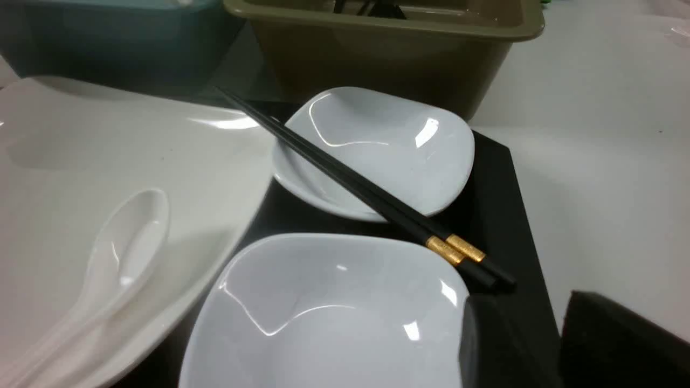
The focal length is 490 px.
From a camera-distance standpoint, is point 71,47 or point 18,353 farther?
point 71,47

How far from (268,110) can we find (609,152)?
272 millimetres

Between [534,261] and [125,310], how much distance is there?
8.20 inches

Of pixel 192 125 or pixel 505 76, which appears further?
pixel 505 76

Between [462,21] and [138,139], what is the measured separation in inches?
14.53

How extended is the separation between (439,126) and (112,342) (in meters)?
0.239

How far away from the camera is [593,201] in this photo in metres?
0.343

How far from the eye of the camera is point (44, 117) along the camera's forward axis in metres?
0.369

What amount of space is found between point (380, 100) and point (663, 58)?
347mm

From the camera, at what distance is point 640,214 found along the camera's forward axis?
1.097 feet

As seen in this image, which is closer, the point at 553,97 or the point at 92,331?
the point at 92,331

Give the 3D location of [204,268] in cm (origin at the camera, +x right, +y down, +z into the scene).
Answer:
(-8.1, 3.5, 26.2)

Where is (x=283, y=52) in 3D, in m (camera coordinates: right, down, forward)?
(-0.055, -0.116, 0.377)

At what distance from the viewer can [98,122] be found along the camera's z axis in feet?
1.219

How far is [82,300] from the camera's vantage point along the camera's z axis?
25.3cm

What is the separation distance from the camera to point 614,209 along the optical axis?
337mm

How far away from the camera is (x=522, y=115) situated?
426mm

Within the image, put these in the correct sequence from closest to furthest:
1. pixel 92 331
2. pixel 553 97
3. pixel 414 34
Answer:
pixel 92 331, pixel 414 34, pixel 553 97

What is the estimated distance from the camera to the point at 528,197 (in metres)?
0.345

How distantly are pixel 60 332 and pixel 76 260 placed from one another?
5.4 centimetres

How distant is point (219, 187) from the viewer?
32.2cm

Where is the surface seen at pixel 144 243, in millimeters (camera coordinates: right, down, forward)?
(-116, 22, 269)

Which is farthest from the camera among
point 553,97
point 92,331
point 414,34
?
point 553,97
